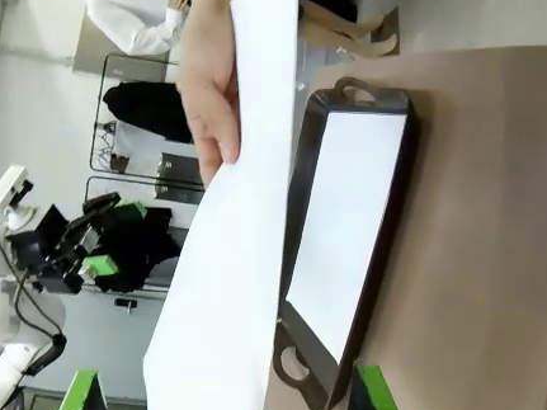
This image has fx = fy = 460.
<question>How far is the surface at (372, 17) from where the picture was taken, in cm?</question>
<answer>246.2 cm</answer>
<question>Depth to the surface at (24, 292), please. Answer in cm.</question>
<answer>55.8 cm</answer>
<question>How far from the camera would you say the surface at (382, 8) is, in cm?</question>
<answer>234.1 cm</answer>
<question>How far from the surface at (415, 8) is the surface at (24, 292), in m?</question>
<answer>2.100 m</answer>
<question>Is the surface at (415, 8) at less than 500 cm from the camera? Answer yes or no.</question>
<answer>yes</answer>
